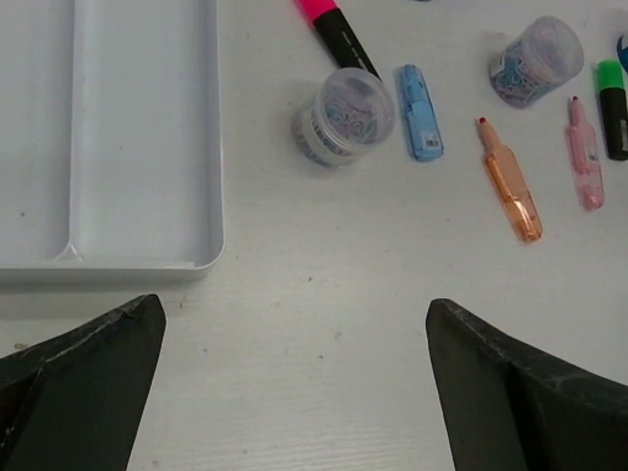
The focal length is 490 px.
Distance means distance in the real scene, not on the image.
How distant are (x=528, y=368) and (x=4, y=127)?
0.33m

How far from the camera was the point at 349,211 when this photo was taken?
0.37 metres

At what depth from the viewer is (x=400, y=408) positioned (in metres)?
0.34

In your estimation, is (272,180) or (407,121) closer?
(272,180)

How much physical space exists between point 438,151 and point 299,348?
197 millimetres

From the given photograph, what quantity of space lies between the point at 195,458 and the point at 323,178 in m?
0.21

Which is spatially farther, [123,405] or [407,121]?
[407,121]

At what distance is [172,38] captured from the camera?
35.7 cm

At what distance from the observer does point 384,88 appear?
348mm

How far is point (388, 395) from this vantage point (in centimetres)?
34.5

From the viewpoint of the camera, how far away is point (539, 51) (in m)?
0.41

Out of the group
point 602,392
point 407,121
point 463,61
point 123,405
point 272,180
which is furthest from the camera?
point 463,61

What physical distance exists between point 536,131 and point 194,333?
1.190 ft

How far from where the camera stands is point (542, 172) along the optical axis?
451 millimetres

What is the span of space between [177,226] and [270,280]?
0.241ft

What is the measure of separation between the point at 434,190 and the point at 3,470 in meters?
0.37

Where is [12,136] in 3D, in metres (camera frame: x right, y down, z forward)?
(-0.189, -0.062, 0.303)

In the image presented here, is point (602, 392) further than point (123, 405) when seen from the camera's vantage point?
No

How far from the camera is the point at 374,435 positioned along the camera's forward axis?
1.096ft

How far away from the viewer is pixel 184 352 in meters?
0.31

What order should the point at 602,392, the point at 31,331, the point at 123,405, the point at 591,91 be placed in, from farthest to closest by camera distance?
1. the point at 591,91
2. the point at 31,331
3. the point at 123,405
4. the point at 602,392

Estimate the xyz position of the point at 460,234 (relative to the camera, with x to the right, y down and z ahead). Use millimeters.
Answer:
(121, 0, 402)

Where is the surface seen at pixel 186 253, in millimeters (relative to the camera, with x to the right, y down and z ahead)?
(-85, 12, 321)
